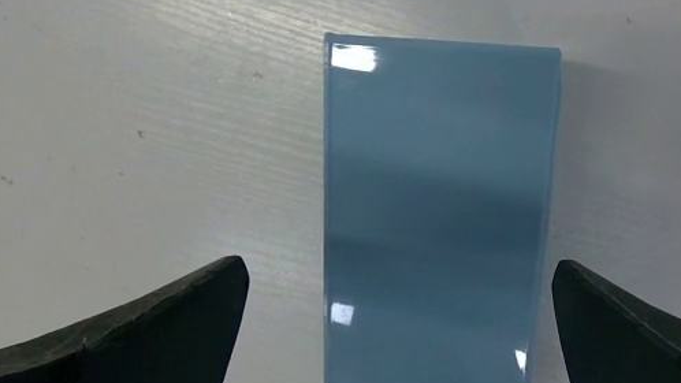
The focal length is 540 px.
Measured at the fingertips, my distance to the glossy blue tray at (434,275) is 0.028 m.
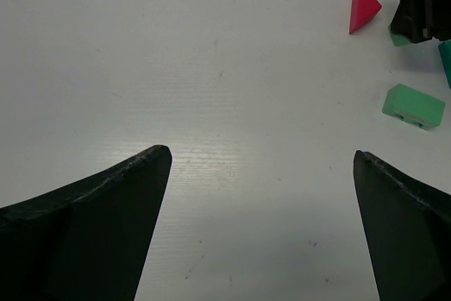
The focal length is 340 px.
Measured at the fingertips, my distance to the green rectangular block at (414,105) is 0.281 m.
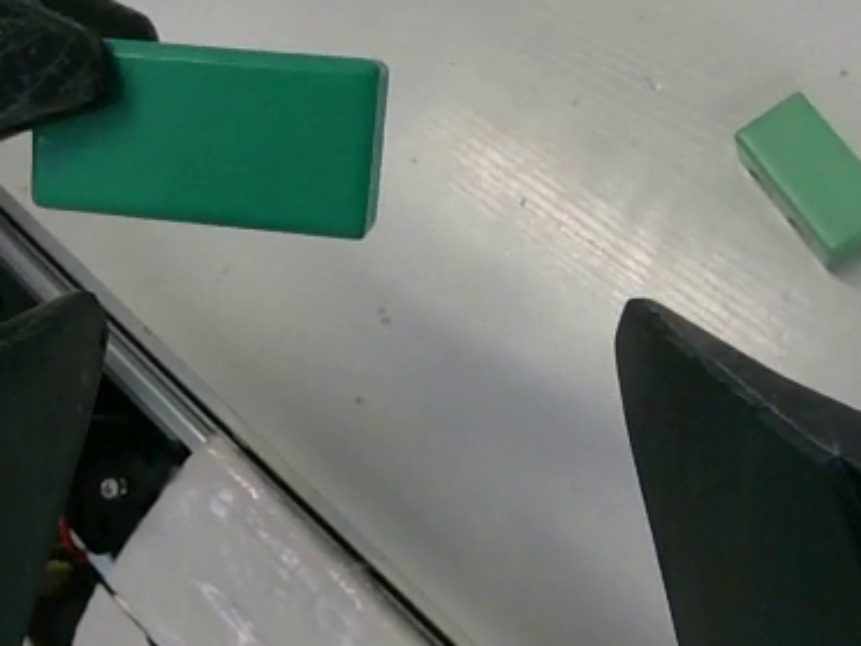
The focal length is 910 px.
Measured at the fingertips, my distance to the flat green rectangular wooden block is 0.038 m.
